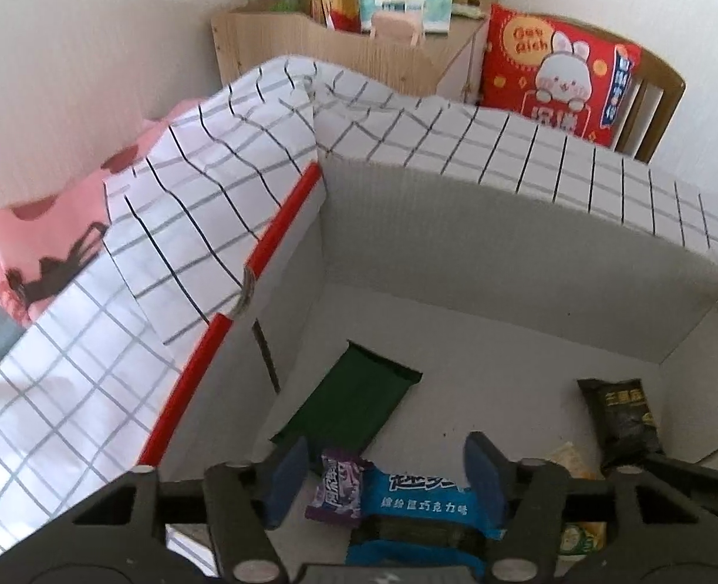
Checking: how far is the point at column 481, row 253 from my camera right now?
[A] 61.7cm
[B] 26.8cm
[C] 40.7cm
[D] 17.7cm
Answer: [B]
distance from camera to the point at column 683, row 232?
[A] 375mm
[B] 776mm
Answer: [A]
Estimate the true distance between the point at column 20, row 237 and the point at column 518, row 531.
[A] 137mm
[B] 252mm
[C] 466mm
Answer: [C]
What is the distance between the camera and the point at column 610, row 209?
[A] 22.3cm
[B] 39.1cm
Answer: [B]
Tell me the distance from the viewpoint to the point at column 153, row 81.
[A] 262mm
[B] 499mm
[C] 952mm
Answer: [B]
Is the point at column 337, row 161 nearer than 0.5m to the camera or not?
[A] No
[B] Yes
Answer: [B]
